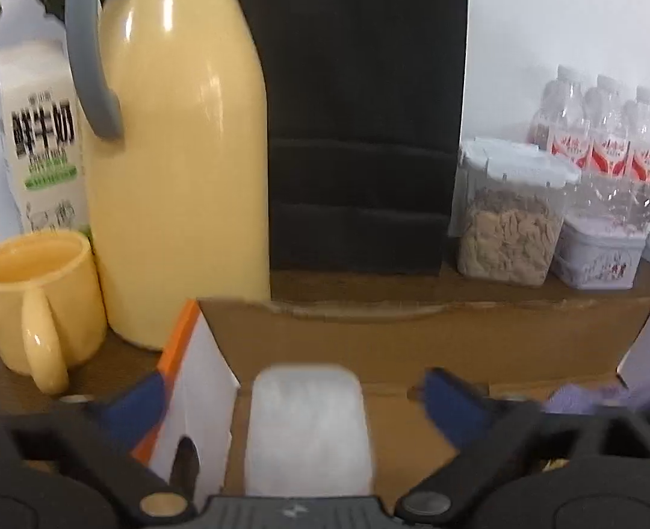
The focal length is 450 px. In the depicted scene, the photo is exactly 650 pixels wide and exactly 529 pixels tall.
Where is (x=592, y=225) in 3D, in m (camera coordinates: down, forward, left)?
(-0.042, 0.428, -0.293)

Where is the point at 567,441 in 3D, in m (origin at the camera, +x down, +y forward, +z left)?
(0.038, 0.081, -0.053)

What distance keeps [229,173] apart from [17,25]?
0.446 m

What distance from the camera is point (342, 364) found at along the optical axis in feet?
0.902

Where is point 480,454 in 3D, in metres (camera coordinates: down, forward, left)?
(0.035, 0.075, -0.029)

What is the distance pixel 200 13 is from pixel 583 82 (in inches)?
18.09

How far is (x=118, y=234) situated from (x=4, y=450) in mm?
236

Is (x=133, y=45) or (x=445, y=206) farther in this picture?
(x=445, y=206)

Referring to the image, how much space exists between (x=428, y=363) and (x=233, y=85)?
0.218 metres

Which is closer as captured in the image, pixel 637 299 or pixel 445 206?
pixel 637 299

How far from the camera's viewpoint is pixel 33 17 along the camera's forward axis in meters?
0.424

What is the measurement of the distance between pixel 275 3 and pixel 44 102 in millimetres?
224

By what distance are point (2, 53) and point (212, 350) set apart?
0.337m

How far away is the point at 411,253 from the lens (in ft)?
1.435

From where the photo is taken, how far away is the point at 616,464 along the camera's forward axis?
0.205ft

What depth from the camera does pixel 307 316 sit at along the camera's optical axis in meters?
0.257

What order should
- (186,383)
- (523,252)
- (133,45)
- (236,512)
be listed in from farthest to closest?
(523,252), (133,45), (186,383), (236,512)

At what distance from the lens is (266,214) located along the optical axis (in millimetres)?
342

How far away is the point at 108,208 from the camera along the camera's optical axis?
0.896 feet

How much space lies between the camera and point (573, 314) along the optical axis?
27.2 centimetres

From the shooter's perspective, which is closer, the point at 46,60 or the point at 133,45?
the point at 133,45

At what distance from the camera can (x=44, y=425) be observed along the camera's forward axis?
0.077m

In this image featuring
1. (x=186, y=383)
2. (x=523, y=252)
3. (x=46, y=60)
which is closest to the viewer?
(x=186, y=383)
